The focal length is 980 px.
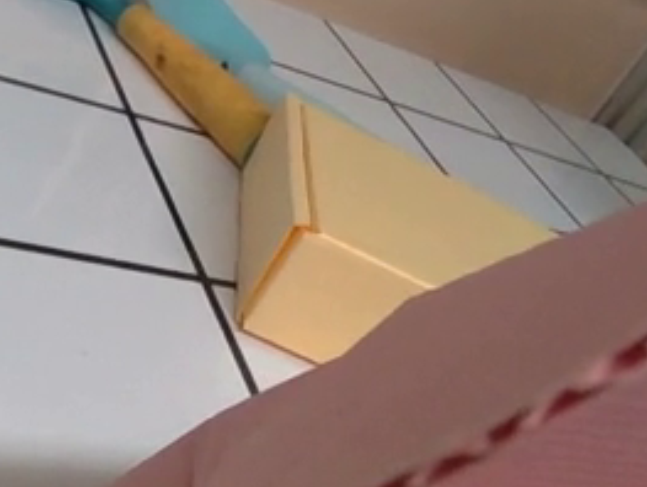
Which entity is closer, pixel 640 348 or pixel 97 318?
pixel 640 348

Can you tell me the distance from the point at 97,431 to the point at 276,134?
0.156 m

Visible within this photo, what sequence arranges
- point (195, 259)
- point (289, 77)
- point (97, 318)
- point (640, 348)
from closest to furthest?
point (640, 348) → point (97, 318) → point (195, 259) → point (289, 77)

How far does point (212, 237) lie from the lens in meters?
0.349

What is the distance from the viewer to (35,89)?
362 mm

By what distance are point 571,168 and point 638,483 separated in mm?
541

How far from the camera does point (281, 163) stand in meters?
0.336

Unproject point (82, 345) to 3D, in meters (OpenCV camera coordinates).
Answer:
(-0.067, 0.028, 0.263)

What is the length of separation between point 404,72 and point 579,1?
20.9 centimetres

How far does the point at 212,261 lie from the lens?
13.19 inches

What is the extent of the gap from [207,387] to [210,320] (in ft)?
0.104

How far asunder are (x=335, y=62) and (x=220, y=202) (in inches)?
9.34

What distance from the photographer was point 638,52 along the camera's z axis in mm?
843

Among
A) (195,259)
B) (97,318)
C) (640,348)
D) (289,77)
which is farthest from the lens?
(289,77)

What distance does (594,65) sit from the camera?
827mm

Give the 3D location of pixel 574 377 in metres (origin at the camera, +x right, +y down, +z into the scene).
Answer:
(0.015, 0.008, 0.063)

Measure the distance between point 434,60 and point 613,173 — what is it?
152 mm

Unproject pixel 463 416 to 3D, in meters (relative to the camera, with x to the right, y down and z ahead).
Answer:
(0.010, 0.012, 0.070)

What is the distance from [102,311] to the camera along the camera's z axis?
28.0 cm

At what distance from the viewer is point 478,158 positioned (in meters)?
0.582

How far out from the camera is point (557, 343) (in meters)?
0.069

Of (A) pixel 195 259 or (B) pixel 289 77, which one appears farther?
(B) pixel 289 77
